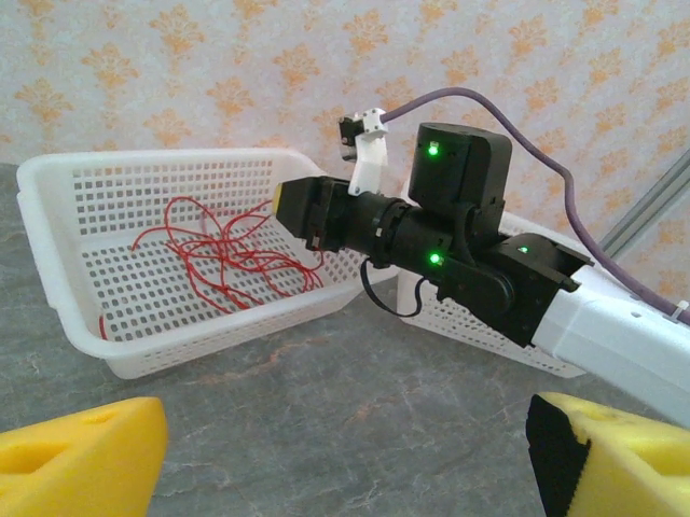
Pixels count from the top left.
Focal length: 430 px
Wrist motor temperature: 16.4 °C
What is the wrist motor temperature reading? The wrist motor temperature is 16.4 °C.
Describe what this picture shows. A black and white robot arm reaches over a white plastic basket holding tangled red cords, with another white basket behind the arm, a patterned wall in the background and yellow gripper fingers at the bottom corners.
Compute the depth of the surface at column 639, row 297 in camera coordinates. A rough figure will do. ~27 centimetres
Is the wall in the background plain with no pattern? No, the wall has a floral pattern on it.
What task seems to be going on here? The robot seems to be handling red cords, possibly picking them up from or placing them into a white basket.
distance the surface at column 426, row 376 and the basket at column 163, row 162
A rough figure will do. ~41 centimetres
